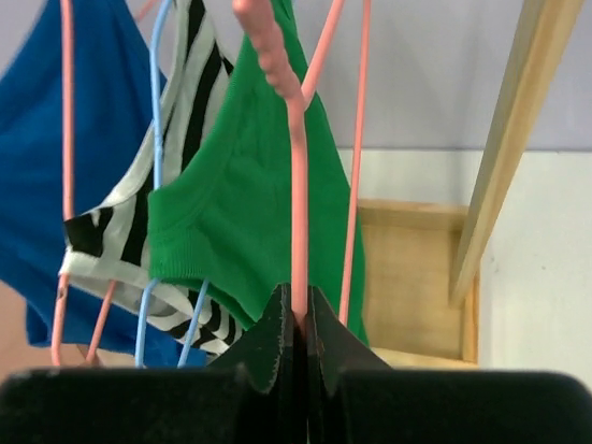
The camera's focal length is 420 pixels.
Of the surface at x=307, y=334 and the surface at x=406, y=6, the camera is farther from the surface at x=406, y=6.
From the lens, the surface at x=191, y=189 is about 21.7 cm away.
In camera coordinates, the surface at x=547, y=288 has a depth of 55.7 cm.
The surface at x=508, y=1 is at a depth of 49.8 cm.
By my estimate, the surface at x=313, y=10 is 55.3 cm from the camera.
From the viewpoint of this photo, the surface at x=81, y=110 is 36.7 cm away.
As the crow flies, the surface at x=81, y=110 to the surface at x=307, y=334 is 35.0 cm.
